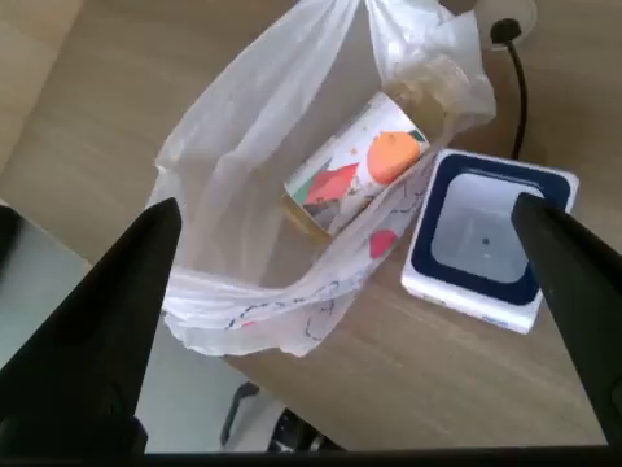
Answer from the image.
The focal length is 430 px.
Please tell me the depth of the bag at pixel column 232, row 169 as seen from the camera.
40.7 cm
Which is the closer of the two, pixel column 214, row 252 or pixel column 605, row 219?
pixel column 605, row 219
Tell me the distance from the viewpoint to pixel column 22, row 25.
56.9 cm
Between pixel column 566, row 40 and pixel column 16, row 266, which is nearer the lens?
pixel column 566, row 40
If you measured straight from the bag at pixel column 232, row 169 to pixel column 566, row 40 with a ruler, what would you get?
30.6 cm
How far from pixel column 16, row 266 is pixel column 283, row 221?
172.7 cm
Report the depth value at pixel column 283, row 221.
39.9 cm
